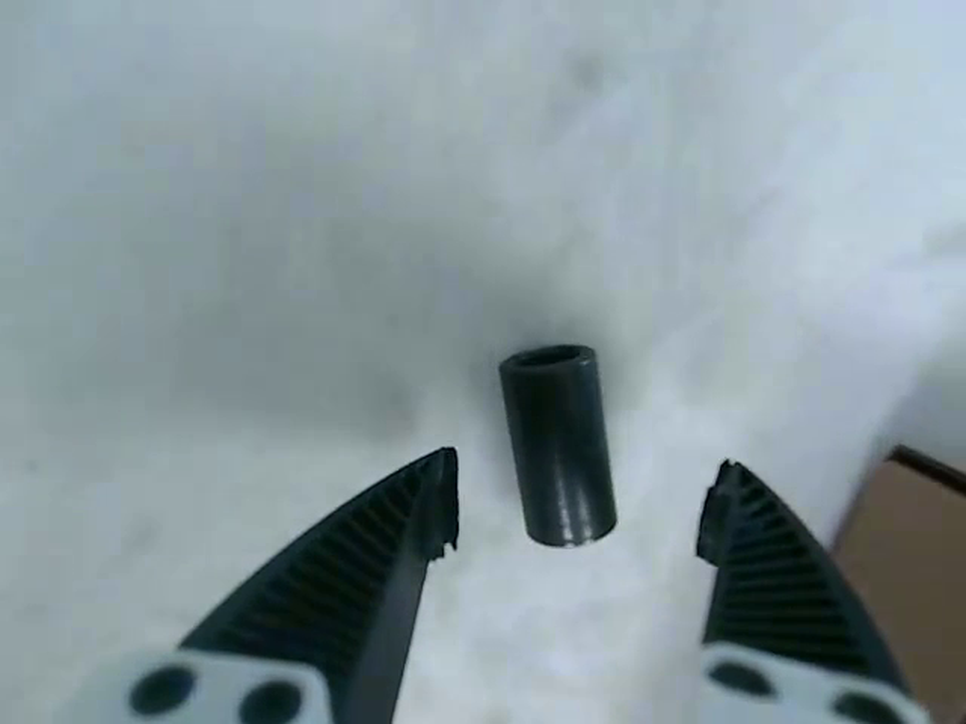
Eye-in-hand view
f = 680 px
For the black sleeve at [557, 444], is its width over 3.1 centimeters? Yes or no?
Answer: no
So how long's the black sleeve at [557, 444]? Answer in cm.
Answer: 4 centimeters
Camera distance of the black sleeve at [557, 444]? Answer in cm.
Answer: 12 centimeters
